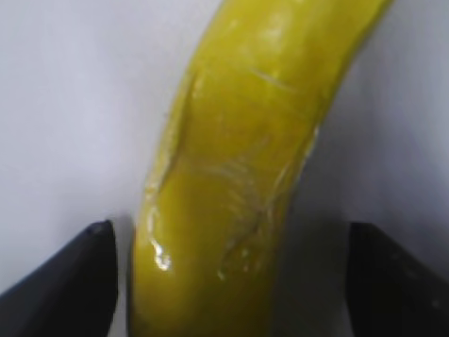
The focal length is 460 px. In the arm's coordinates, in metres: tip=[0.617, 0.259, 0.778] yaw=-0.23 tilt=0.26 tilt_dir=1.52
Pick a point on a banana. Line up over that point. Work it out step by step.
Banana: at (249, 166)
Spot straight below the gripper: (231, 259)
Offset right in the image ≈ 0.004 m
Offset up in the image ≈ 0.028 m
Image right, in the arm's axes = (cos(yaw), sin(yaw)) = (cos(-0.23), sin(-0.23)) = (0.974, -0.228)
Image up, in the arm's axes = (-sin(yaw), cos(yaw)) = (0.228, 0.974)
Move = offset right × image right + offset up × image up = 0.004 × (0.974, -0.228) + 0.028 × (0.228, 0.974) = (0.010, 0.026) m
Target = tip + move = (0.617, 0.259) + (0.010, 0.026) = (0.627, 0.285) m
Distance to move = √(0.010² + 0.026²) = 0.028 m
Already lined up (within 0.02 m)? 0.028 ≥ 0.02, so no
